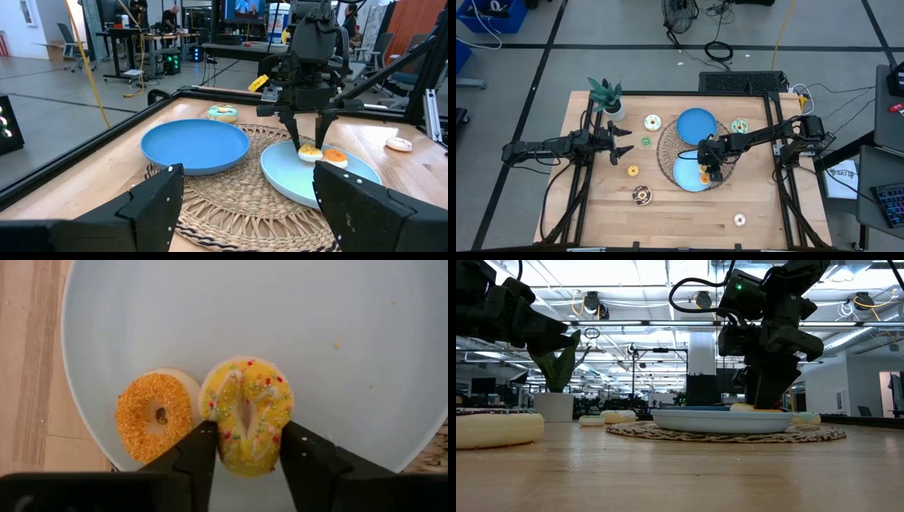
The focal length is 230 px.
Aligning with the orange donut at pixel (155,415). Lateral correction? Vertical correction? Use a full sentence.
To point right at the orange donut at pixel (155,415), I need to shift 0.044 metres to the left and 0.005 metres up.

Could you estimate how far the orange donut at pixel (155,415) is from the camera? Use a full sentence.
The camera is separated from the orange donut at pixel (155,415) by 0.108 metres.

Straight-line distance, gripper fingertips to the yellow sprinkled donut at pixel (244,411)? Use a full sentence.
Measured from the fingertips, the yellow sprinkled donut at pixel (244,411) is 0.016 metres away.

